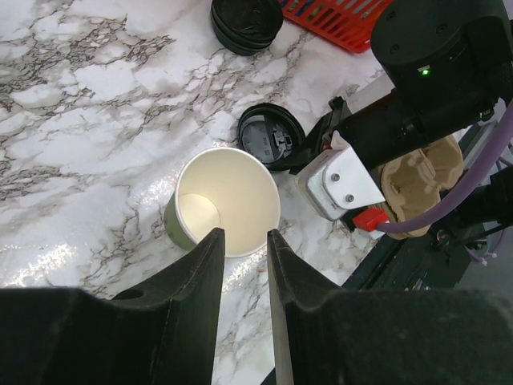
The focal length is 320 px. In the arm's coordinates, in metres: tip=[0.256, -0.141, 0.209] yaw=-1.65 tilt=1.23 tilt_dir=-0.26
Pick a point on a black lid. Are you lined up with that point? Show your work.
Black lid: at (269, 131)
Going straight down, the gripper lands at: (165, 267)
Gap right in the picture ~ 0.117 m
Gap up in the picture ~ 0.179 m
Picture right, in the arm's axes = (cos(yaw), sin(yaw)) = (cos(-1.65), sin(-1.65)) = (-0.079, -0.997)
Picture up, in the arm's axes = (-sin(yaw), cos(yaw)) = (0.997, -0.079)
Move = gap right * picture right + gap up * picture up = 0.117 * (-0.079, -0.997) + 0.179 * (0.997, -0.079) = (0.169, -0.131) m
New position = tip + move = (0.256, -0.141) + (0.169, -0.131) = (0.425, -0.272) m
Length of the move = sqrt(0.169**2 + (-0.131)**2) = 0.214 m
Lined up (within 0.02 m)? 0.214 >= 0.02, so no
